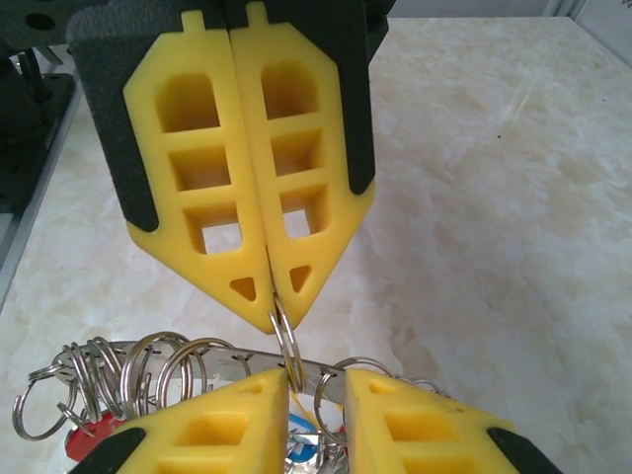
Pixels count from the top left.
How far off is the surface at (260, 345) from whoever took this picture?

0.262 m

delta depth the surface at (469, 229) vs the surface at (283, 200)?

0.252 m

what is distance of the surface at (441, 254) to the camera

0.318 m

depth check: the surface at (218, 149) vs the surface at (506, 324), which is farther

the surface at (506, 324)

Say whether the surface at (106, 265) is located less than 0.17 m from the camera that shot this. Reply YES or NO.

NO

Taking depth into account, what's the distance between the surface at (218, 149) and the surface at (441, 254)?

0.273 m

